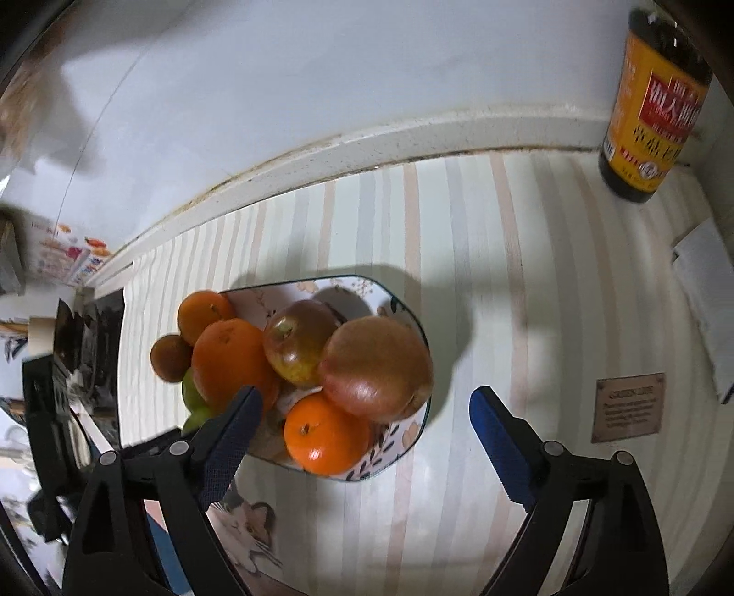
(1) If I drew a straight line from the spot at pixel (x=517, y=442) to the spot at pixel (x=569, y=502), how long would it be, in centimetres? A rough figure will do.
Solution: About 3 cm.
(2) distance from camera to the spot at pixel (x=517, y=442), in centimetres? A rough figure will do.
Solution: About 7 cm from the camera.
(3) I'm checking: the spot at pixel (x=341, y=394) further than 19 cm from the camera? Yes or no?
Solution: No.
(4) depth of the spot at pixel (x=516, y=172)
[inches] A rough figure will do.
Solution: It's roughly 8 in from the lens.
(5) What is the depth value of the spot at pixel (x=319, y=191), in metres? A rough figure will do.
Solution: It's 0.27 m away.
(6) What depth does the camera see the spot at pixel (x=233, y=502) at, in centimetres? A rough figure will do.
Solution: Roughly 25 cm.
